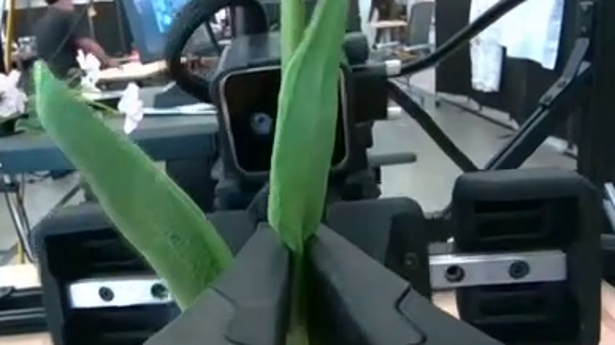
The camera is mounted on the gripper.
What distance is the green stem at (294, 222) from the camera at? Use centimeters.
9.8cm
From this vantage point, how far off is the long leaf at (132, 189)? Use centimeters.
10.0cm
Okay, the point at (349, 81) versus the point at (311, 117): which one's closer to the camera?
The point at (311, 117)
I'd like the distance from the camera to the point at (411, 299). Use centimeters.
7.4cm
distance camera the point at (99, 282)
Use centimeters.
17.3cm
